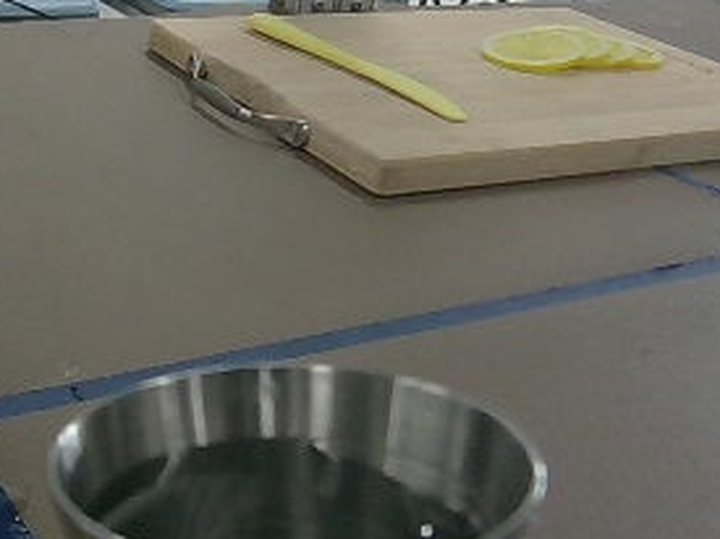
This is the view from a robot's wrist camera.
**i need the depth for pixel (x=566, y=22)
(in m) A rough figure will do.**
0.83 m

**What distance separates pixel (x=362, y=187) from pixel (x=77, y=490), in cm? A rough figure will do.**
37 cm

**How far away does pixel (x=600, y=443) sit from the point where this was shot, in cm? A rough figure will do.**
38 cm

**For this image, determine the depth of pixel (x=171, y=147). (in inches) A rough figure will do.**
22 in

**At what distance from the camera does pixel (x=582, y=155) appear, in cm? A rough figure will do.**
60 cm

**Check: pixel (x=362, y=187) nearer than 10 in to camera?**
no

